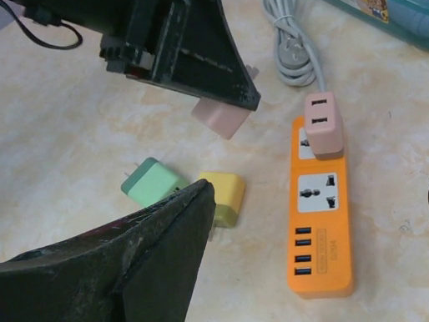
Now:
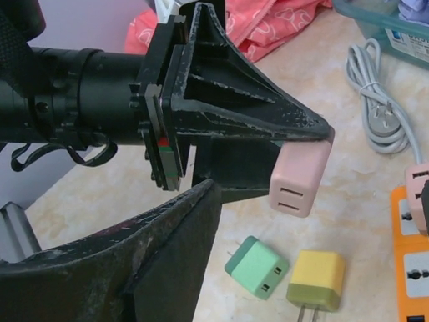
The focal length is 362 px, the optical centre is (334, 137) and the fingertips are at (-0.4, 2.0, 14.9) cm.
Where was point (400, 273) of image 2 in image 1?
[293, 192]
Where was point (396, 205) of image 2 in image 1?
[297, 133]
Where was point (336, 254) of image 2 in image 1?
[237, 176]
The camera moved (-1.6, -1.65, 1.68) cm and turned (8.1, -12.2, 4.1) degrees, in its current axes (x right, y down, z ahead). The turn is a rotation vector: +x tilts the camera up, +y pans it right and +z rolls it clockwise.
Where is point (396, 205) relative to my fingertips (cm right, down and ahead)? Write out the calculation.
Same point in image 1: (297, 133)
Lens distortion: small
With the camera's turn undone = (297, 133) rotated by (-8.1, 12.2, -4.1) degrees = (376, 185)
Parallax in x = 376 - 396 = -20 px
Pixels from centre = 376 - 334 = 42 px
Depth = (focal length * move right - pixels from centre * move ahead) / parallax = (362 * (-1.6) - 42 * 1.68) / (-20) = (-579.2 - 70.56) / (-20) = -649.76 / (-20) = 32.5 cm
Right of the camera = (x - centre x) * depth / focal length = (396 - 334) * 32.5 / 362 = 5.6 cm
Down from the camera = (y - centre y) * depth / focal length = (205 - 137) * 32.5 / 362 = 6.1 cm
Offset = (right, down, depth) - fingertips = (5.6, 6.1, 32.5) - (-0.4, 2.0, 14.9) = (6.0, 4.1, 17.6) cm
Between the fingers? no
